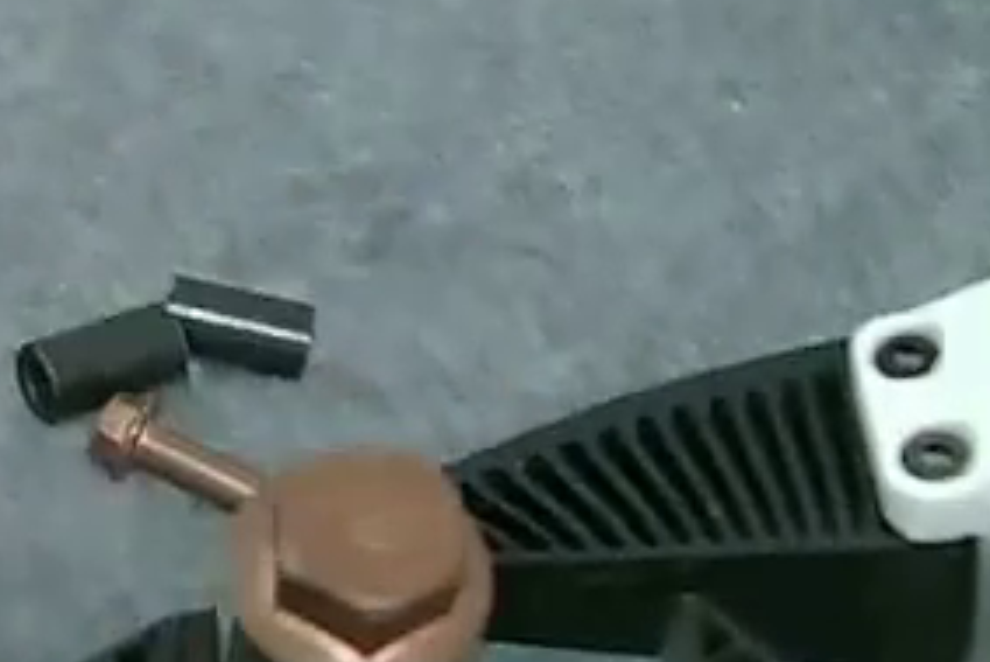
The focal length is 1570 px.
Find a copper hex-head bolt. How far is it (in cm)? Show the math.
Position in the image: (365, 565)
Endpoints: (239, 572), (491, 572)
Apparent span = 491 - 239 = 252 px
True span ≈ 2.0 cm
Depth = focal length * true span / apparent span = 1570 * 2.0 / 252 = 12.5 cm
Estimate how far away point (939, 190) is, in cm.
49.1
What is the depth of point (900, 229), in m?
0.473
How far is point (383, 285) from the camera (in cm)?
40.3
